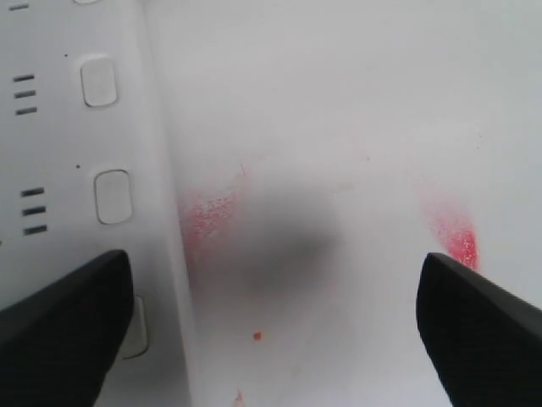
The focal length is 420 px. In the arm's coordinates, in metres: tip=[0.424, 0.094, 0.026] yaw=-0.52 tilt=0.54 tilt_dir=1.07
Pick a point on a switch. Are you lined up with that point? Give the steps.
Switch: at (112, 184)
Where the gripper would land: (273, 292)
Error right in the picture ~ -0.055 m
Error up in the picture ~ 0.036 m
Picture right, in the arm's axes = (cos(yaw), sin(yaw)) = (cos(-0.52), sin(-0.52)) = (0.868, -0.497)
Picture up, in the arm's axes = (-sin(yaw), cos(yaw)) = (0.497, 0.868)
Move = error right * picture right + error up * picture up = -0.055 * (0.868, -0.497) + 0.036 * (0.497, 0.868) = (-0.030, 0.059) m
Target = tip + move = (0.424, 0.094) + (-0.030, 0.059) = (0.394, 0.153) m
Length of the move = sqrt((-0.030)**2 + 0.059**2) = 0.066 m
Lined up (within 0.02 m)? 0.066 >= 0.02, so no
